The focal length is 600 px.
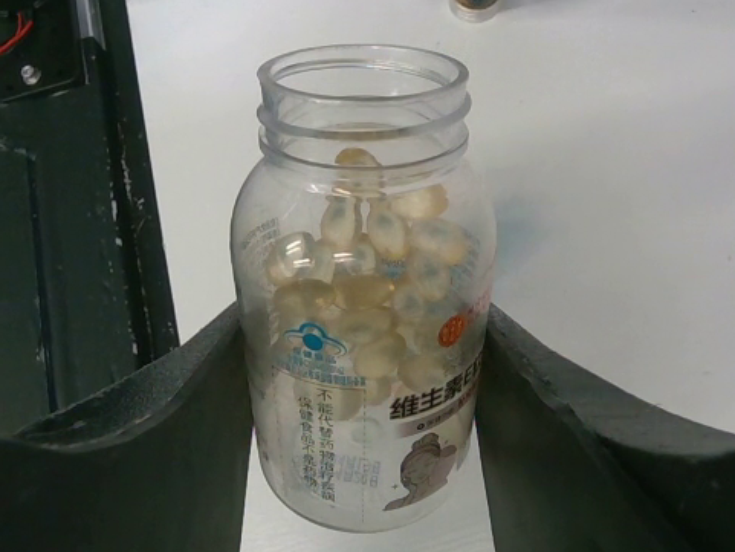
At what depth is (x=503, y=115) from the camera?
1.355 feet

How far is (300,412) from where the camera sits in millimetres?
111

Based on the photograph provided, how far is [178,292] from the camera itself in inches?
15.93

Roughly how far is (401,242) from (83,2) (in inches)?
19.15

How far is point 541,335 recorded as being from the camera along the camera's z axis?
14.76 inches

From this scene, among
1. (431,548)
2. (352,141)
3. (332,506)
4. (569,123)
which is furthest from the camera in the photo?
(569,123)

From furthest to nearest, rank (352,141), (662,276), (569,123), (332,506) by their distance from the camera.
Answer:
1. (569,123)
2. (662,276)
3. (332,506)
4. (352,141)

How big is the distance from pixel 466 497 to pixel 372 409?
27.7cm

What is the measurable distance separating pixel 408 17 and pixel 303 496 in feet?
1.31

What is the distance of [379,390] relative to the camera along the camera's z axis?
0.348 feet

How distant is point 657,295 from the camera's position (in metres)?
0.37

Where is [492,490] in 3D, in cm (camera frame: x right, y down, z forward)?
(2.5, 4.3, 12.3)

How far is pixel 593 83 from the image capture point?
0.41m

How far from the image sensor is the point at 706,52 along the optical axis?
0.41m

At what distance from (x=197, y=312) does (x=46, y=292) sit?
0.356 ft

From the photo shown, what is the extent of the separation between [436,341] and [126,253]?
35.8 centimetres

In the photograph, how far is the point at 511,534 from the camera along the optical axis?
0.11 metres

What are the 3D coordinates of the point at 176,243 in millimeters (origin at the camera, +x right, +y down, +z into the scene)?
(-132, -22, 413)

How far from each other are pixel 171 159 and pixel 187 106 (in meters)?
0.04

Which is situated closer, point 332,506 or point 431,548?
point 332,506

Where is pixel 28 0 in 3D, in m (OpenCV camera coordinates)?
(-0.263, -0.213, 0.448)

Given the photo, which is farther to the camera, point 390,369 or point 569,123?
point 569,123

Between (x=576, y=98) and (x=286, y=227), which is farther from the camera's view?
(x=576, y=98)
